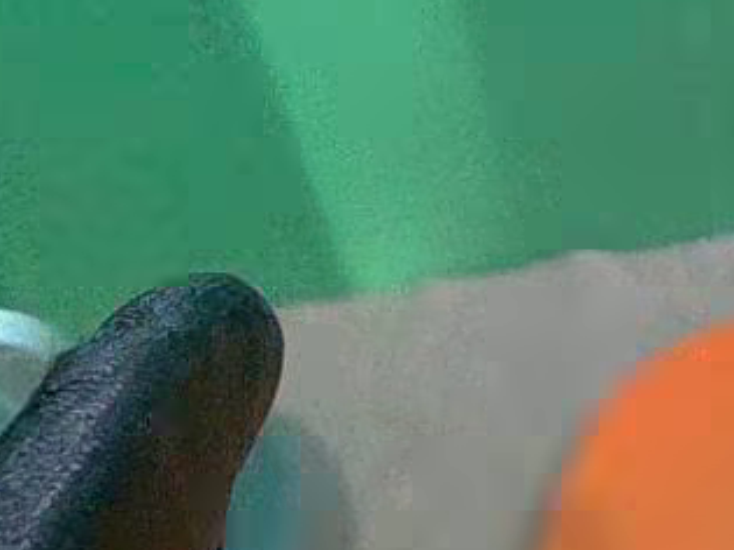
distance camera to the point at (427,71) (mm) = 385
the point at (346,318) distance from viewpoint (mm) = 436
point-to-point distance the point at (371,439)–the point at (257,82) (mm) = 154
